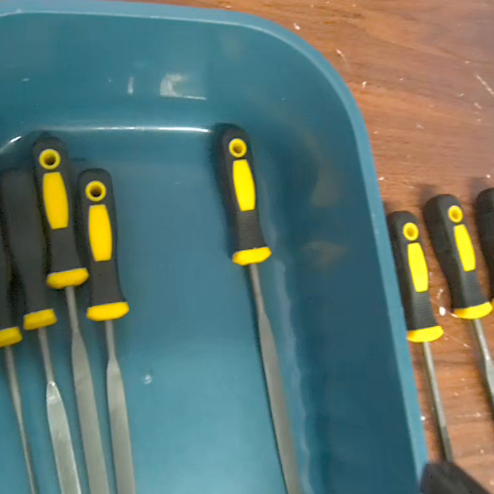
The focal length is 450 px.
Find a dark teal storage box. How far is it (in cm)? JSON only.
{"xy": [127, 76], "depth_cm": 18.8}
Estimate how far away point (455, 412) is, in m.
0.227
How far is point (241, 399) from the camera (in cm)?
20.1
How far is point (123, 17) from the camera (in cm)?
15.7
